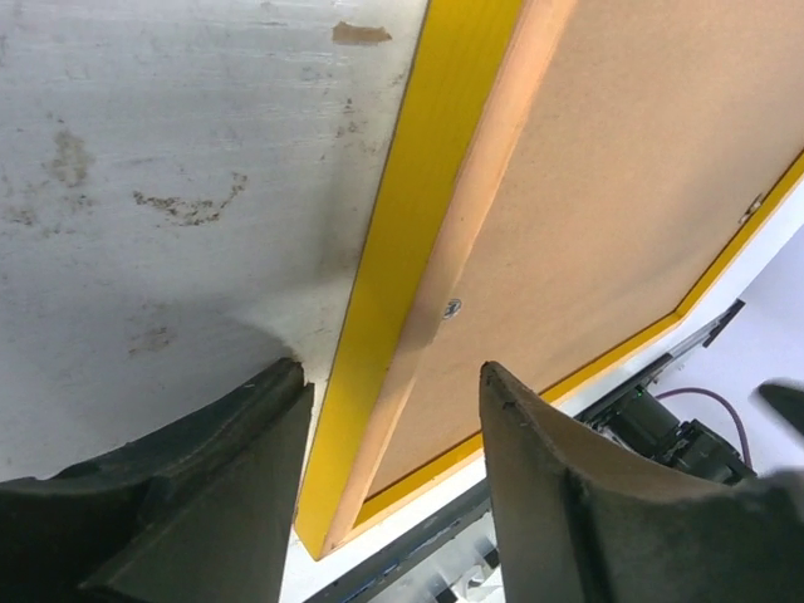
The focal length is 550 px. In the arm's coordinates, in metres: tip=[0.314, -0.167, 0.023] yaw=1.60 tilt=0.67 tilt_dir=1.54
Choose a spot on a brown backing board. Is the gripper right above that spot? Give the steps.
Brown backing board: at (694, 88)
Going straight down, the gripper lands at: (389, 370)
Error right in the picture ≈ 0.138 m
Error up in the picture ≈ 0.028 m
Picture right, in the arm's axes = (cos(yaw), sin(yaw)) = (cos(1.60), sin(1.60)) = (-0.029, 1.000)
Picture up, in the arm's axes = (-sin(yaw), cos(yaw)) = (-1.000, -0.029)
Move = error right × picture right + error up × picture up = 0.138 × (-0.029, 1.000) + 0.028 × (-1.000, -0.029) = (-0.032, 0.137) m
Target = tip + move = (0.314, -0.167) + (-0.032, 0.137) = (0.282, -0.030) m
Distance to move = √((-0.032)² + 0.137²) = 0.141 m
Lined up (within 0.02 m)? 0.141 ≥ 0.02, so no
